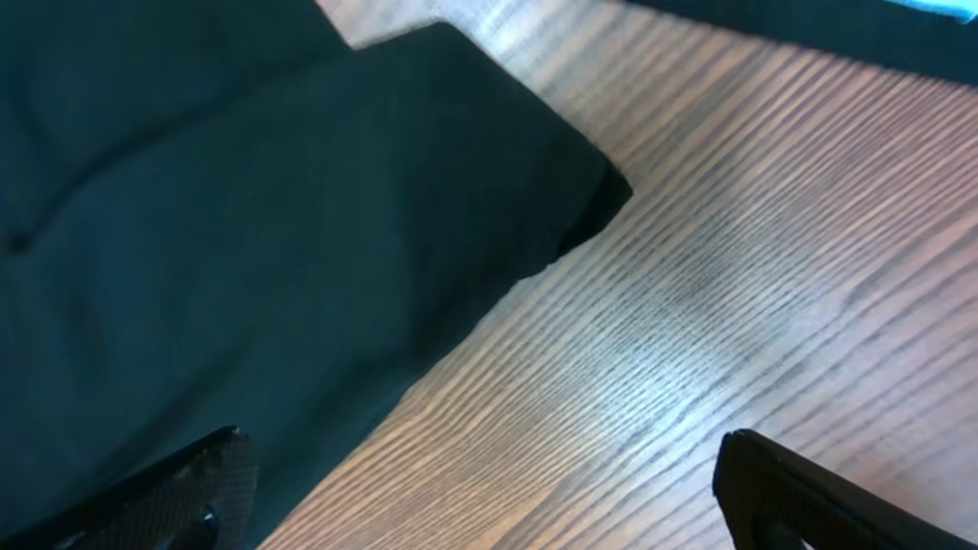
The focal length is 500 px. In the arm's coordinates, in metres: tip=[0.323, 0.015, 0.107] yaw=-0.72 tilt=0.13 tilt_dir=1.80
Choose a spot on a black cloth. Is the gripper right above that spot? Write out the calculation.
Black cloth: pixel (286, 197)
Where the gripper would land: (516, 263)
Gap right in the image ≈ -0.096 m
Gap up in the image ≈ 0.023 m
Image right, in the arm's axes = (cos(yaw), sin(yaw)) = (cos(-0.72), sin(-0.72)) = (0.752, -0.659)
Image up, in the arm's axes = (-sin(yaw), cos(yaw)) = (0.659, 0.752)
Move = gap right * image right + gap up * image up = -0.096 * (0.752, -0.659) + 0.023 * (0.659, 0.752) = (-0.057, 0.081) m
New position = tip + move = (0.323, 0.015) + (-0.057, 0.081) = (0.266, 0.096) m
Distance to move = sqrt((-0.057)^2 + 0.081^2) = 0.099 m
Lined up (within 0.02 m)? 0.099 >= 0.02, so no
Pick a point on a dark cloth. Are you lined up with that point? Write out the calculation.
Dark cloth: pixel (897, 37)
Where the gripper would land: (516, 263)
Gap right in the image ≈ 0.118 m
Gap up in the image ≈ 0.082 m
Image right, in the arm's axes = (cos(yaw), sin(yaw)) = (cos(-0.72), sin(-0.72)) = (0.752, -0.659)
Image up, in the arm's axes = (-sin(yaw), cos(yaw)) = (0.659, 0.752)
Move = gap right * image right + gap up * image up = 0.118 * (0.752, -0.659) + 0.082 * (0.659, 0.752) = (0.143, -0.016) m
New position = tip + move = (0.323, 0.015) + (0.143, -0.016) = (0.466, -0.001) m
Distance to move = sqrt(0.143^2 + (-0.016)^2) = 0.144 m
Lined up (within 0.02 m)? 0.144 >= 0.02, so no
